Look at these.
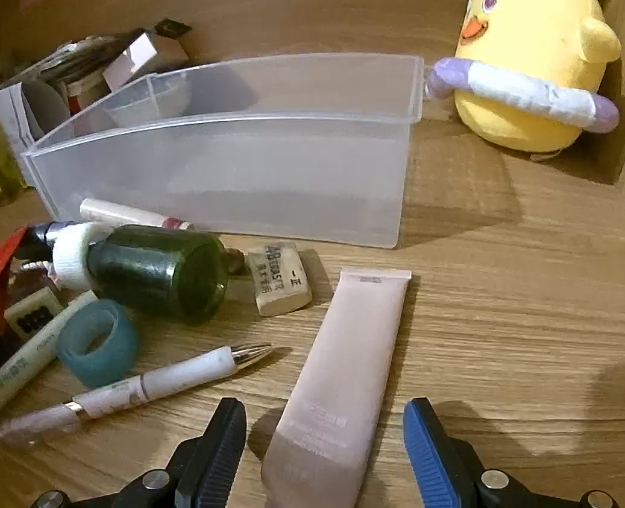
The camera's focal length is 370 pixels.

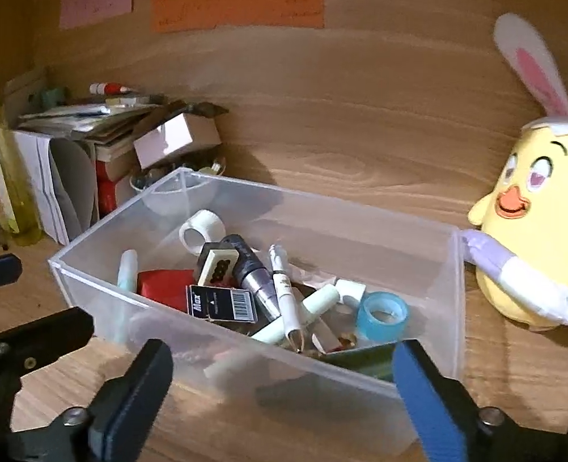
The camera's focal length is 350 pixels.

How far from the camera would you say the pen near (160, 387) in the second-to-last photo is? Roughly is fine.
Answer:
0.13 m
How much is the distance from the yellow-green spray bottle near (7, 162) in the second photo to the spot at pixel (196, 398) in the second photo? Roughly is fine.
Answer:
0.34 m
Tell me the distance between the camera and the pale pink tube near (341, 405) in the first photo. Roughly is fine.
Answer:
0.12 m
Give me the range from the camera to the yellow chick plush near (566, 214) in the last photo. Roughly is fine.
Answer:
0.19 m
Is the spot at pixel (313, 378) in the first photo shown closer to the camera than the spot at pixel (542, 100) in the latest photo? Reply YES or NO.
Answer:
YES
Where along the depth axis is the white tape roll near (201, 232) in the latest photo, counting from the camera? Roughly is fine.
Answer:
0.31 m
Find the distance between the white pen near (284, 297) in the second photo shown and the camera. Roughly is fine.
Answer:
0.25 m
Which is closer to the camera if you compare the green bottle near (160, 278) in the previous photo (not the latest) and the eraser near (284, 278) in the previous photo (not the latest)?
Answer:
the green bottle
